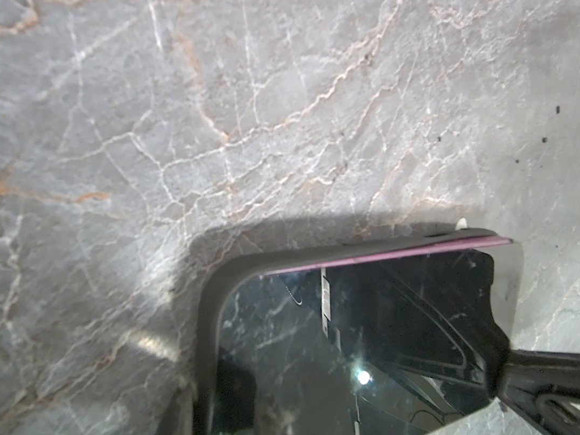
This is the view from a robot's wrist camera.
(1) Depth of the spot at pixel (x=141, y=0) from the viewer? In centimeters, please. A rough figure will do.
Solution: 7
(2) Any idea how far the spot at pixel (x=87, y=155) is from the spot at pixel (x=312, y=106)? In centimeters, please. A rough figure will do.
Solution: 7
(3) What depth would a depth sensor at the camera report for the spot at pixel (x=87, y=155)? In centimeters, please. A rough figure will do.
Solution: 7
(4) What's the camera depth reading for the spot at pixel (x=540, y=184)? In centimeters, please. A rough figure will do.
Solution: 22
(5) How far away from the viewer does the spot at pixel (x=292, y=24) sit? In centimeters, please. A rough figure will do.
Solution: 10
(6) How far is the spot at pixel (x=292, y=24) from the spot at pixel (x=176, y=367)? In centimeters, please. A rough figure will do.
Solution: 9
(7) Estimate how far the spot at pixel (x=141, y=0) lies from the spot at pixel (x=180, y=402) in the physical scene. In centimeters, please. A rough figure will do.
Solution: 9
